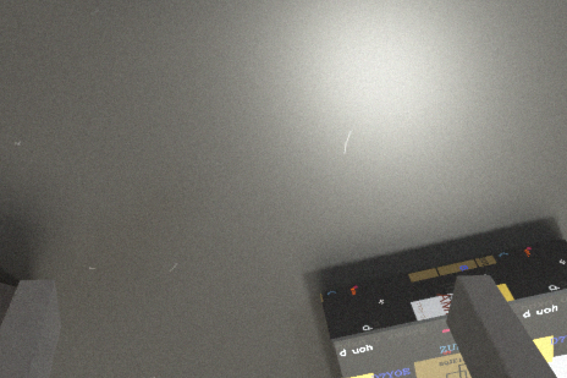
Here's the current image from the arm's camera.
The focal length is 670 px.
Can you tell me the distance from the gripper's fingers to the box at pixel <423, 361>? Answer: Roughly 14.4 cm
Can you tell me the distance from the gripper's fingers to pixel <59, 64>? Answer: Roughly 10.9 cm
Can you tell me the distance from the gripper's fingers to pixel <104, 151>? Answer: Roughly 10.9 cm
